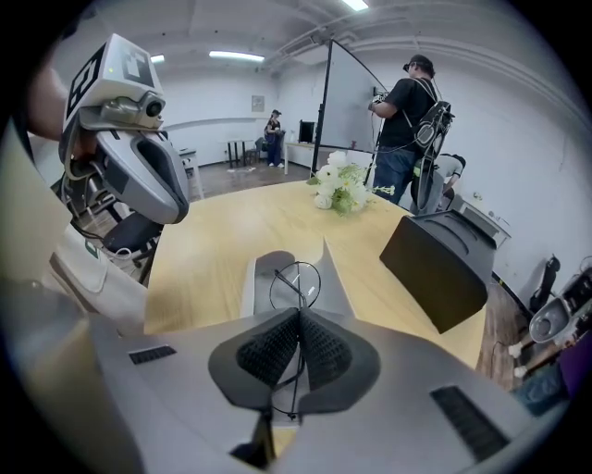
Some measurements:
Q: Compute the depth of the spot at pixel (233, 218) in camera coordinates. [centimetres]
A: 29.4
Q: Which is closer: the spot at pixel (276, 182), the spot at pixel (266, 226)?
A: spot at pixel (266, 226)
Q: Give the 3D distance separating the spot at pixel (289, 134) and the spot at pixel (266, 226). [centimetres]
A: 360.9
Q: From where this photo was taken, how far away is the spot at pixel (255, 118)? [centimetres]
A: 381.1
